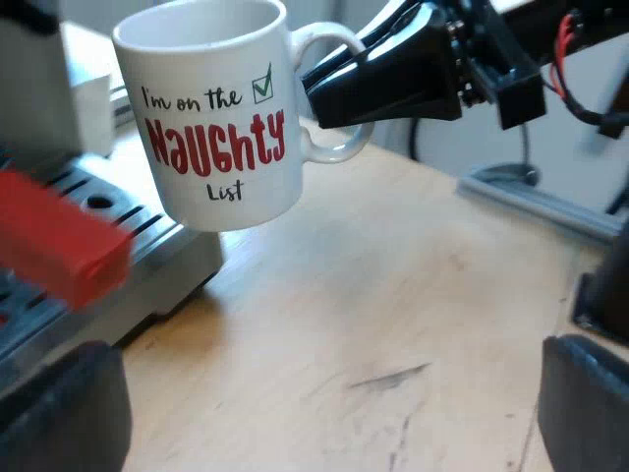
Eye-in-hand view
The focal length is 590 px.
Operator: Could you estimate how far the scuffed wooden counter at pixel [393, 295] is from the camera?
Robot: 47.2cm
Operator: Is the distance from the camera to pixel [578, 435] smaller than the distance from the camera to pixel [485, 267]? Answer yes or no.
Robot: yes
Operator: what is distance of the aluminium rail at pixel [536, 202] to the camera
Robot: 60.3cm
